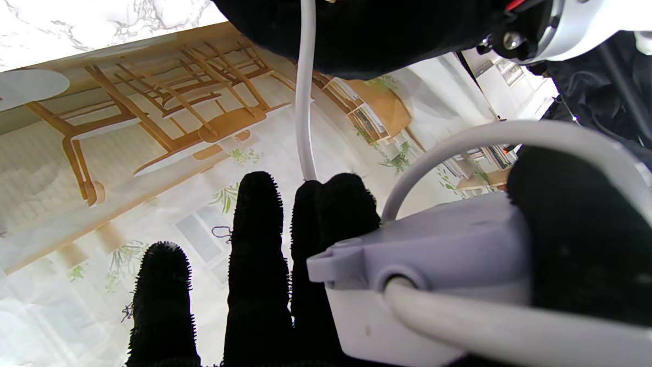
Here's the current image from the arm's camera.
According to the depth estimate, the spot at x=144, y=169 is 58.4 cm from the camera.
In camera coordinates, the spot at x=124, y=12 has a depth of 36.7 cm.
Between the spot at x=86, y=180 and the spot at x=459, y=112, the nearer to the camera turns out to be the spot at x=86, y=180.
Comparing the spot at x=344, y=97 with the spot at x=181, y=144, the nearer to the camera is the spot at x=181, y=144.
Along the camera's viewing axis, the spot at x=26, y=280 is 44.1 cm out.
